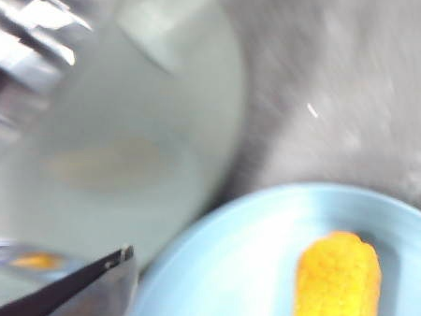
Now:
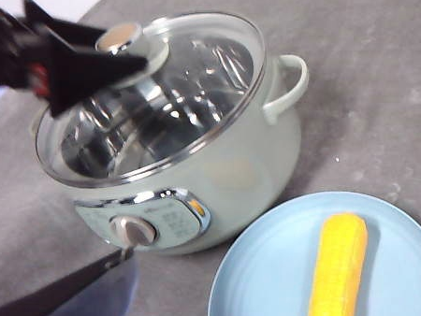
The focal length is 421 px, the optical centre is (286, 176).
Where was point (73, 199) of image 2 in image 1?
out of view
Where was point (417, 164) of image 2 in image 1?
out of view
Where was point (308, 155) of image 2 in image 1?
[262, 104]
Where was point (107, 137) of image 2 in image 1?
out of view
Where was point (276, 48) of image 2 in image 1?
out of view
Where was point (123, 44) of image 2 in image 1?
out of view
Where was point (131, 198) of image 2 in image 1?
out of view
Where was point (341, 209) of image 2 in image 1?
[328, 217]
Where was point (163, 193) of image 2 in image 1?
out of view
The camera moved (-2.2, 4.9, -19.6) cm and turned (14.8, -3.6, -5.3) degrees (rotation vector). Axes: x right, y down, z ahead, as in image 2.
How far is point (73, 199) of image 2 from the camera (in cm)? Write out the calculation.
Same point in image 1: out of view, so can't triangulate
Depth by eye ≈ 37.1 cm
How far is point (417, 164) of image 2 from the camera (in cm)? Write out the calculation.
Same point in image 1: out of view, so can't triangulate
Depth by eye ≈ 43.0 cm
